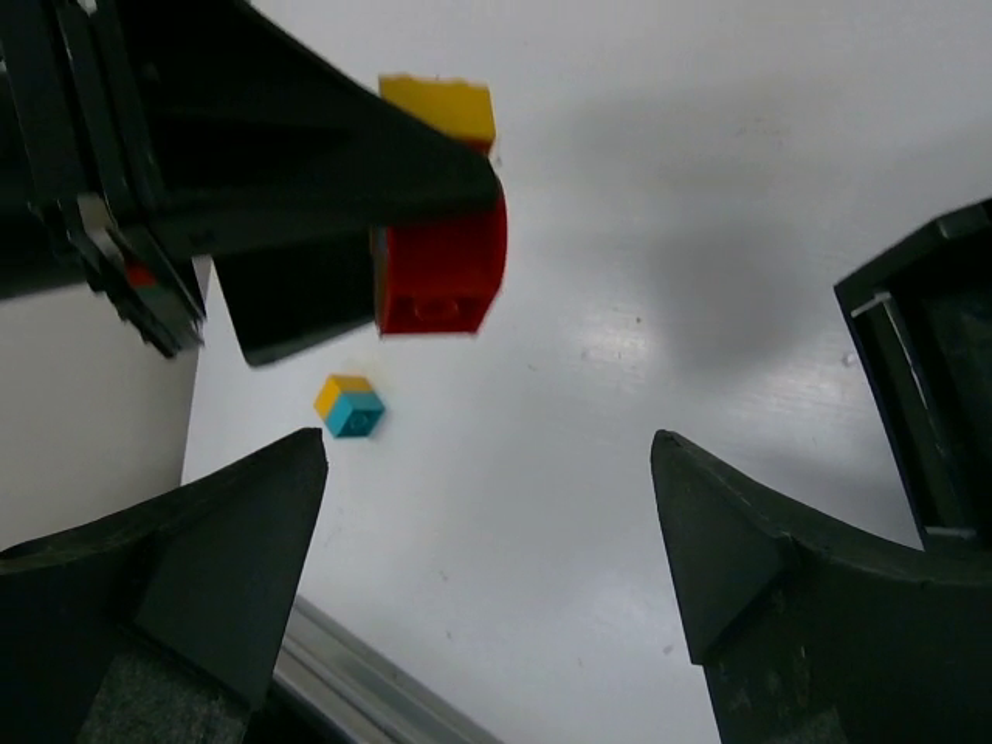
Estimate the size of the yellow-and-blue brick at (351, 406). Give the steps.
Physical size: about 5.3 cm
Opposite edges: (315, 406), (383, 406)
Apparent size = 383 - 315 = 68 px
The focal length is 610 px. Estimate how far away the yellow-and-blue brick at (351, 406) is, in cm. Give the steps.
Depth = focal length * physical size / apparent size = 610 * 5.3 / 68 = 47.5 cm
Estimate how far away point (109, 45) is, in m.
0.12
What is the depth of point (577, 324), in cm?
36.7
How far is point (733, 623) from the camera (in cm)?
9.4
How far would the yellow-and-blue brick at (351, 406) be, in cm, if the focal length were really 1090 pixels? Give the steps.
Depth = focal length * physical size / apparent size = 1090 * 5.3 / 68 = 85.0 cm
